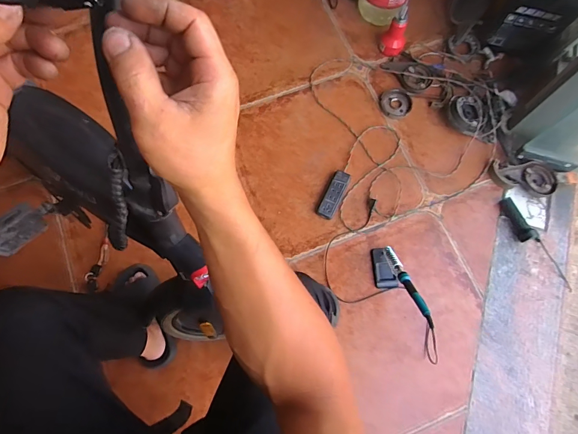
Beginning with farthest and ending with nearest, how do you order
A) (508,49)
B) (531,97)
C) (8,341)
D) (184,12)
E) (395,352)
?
(508,49), (531,97), (395,352), (8,341), (184,12)

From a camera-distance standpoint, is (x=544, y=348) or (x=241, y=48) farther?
(x=241, y=48)

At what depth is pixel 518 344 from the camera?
91.3 centimetres

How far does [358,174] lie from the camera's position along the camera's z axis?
1035 mm

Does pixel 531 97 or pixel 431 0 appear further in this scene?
pixel 431 0

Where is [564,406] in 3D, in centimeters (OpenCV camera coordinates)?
(72.3, 49.7, 95.9)

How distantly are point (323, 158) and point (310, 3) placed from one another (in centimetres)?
54.4

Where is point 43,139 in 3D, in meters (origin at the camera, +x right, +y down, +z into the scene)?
(-0.393, -0.124, 0.585)

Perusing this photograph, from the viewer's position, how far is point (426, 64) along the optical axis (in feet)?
3.643

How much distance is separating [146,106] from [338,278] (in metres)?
0.801

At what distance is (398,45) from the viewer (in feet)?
3.662

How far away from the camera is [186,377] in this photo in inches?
34.92

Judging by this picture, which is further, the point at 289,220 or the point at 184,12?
the point at 289,220

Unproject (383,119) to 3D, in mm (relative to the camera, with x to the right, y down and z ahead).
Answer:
(280, -289, 1089)

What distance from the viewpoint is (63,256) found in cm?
96.9

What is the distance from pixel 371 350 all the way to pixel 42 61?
0.890 meters

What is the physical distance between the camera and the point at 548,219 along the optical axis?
98.9cm

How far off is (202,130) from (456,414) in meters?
0.943

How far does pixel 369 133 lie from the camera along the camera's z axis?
1074 mm

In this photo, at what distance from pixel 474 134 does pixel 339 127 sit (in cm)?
38.3

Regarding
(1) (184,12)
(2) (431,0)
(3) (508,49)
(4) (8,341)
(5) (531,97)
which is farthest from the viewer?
(2) (431,0)

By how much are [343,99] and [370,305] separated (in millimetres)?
608

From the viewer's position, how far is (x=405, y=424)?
86.6 cm
